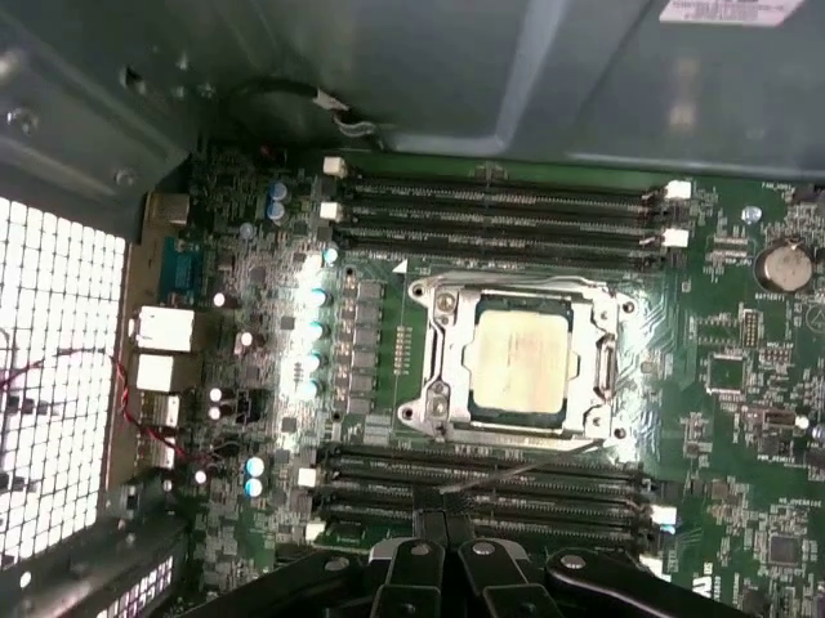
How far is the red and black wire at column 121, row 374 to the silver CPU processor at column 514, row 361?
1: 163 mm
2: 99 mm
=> 1
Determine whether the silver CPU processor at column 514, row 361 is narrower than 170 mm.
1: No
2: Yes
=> 2
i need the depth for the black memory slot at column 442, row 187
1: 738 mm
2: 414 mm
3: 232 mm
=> 3
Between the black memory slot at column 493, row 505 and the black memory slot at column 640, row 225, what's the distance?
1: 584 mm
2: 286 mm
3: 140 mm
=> 3
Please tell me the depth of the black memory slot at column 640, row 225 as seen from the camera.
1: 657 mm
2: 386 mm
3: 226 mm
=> 3
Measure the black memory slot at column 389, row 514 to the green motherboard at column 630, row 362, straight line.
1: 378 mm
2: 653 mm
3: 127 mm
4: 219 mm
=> 3
